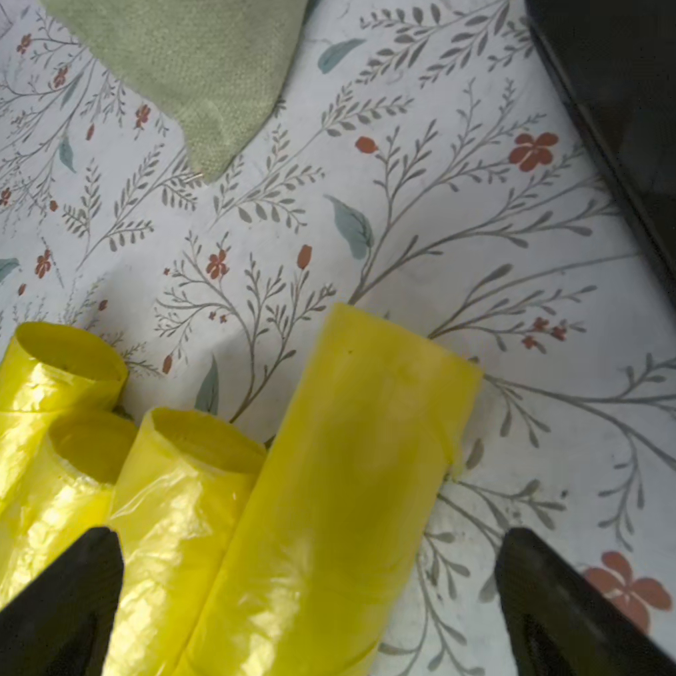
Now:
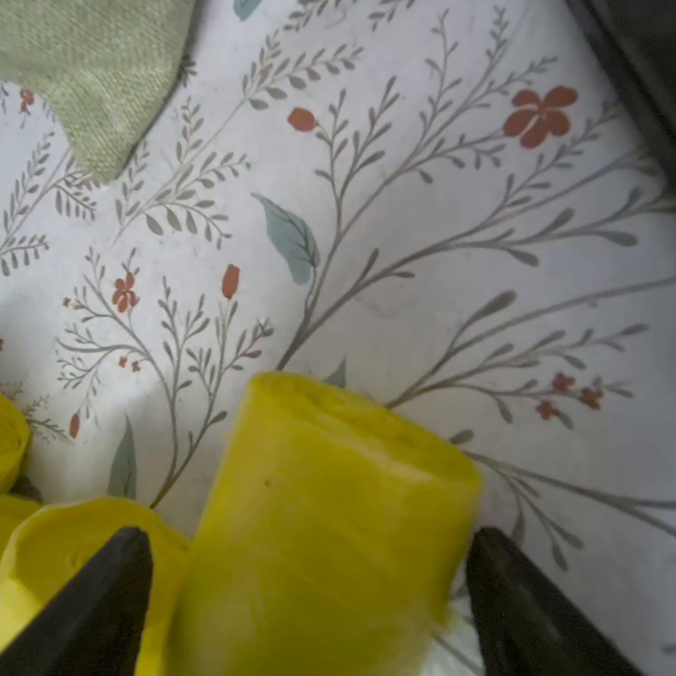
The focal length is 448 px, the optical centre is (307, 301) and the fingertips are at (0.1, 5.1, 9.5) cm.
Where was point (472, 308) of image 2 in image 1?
[481, 275]
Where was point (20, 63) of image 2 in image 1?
[169, 92]
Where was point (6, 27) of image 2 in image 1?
[172, 68]
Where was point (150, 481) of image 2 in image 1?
[229, 403]
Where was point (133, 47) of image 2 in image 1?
[249, 86]
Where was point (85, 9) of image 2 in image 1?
[225, 59]
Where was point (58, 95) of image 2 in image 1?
[185, 116]
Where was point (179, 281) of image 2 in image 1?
[262, 256]
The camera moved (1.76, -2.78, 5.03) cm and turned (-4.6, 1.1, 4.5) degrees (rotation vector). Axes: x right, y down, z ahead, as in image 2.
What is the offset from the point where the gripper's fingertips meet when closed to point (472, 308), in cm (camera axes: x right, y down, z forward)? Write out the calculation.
In image 1: (481, 275)
Lens distortion: small
Corrected for the turn = (481, 275) rotated by (4.6, -1.1, -4.5) degrees = (469, 226)
Parallax in y = 226 - 308 = -82 px
Pixels from centre = 226 - 301 = -75 px
Depth = (focal length * move down - pixels from centre * move ahead) / parallax = (448 * (-2.78) - (-75) * 5.03) / (-82) = (-1245.44 - (-377.25)) / (-82) = -868.19 / (-82) = 10.6 cm
Right of the camera = (x - centre x) * depth / focal length = (472 - 307) * 10.6 / 448 = 3.9 cm
Down from the camera = (y - centre y) * depth / focal length = (308 - 301) * 10.6 / 448 = 0.2 cm
Offset = (right, down, depth) - fingertips = (3.9, 0.2, 10.6) - (0.1, 5.1, 9.5) = (3.8, -4.9, 1.1) cm
If I closed now, would that point be between the fingertips? no
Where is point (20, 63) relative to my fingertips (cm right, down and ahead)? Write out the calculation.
In image 1: (169, 92)
Lens distortion: small
Corrected for the turn = (169, 92) rotated by (4.6, -1.1, -4.5) degrees = (135, 57)
Parallax in x = 135 - 20 = 115 px
Pixels from centre = 135 - 307 = -172 px
Depth = (focal length * move right - pixels from centre * move ahead) / parallax = (448 * 1.76 - (-172) * 5.03) / 115 = (788.48 - (-865.16)) / 115 = 1653.64 / 115 = 14.4 cm
Right of the camera: about -9.3 cm
Down from the camera: about -7.1 cm
Offset = (right, down, depth) - fingertips = (-9.3, -7.1, 14.4) - (0.1, 5.1, 9.5) = (-9.4, -12.2, 4.9) cm
If I closed now, would that point be between the fingertips? no
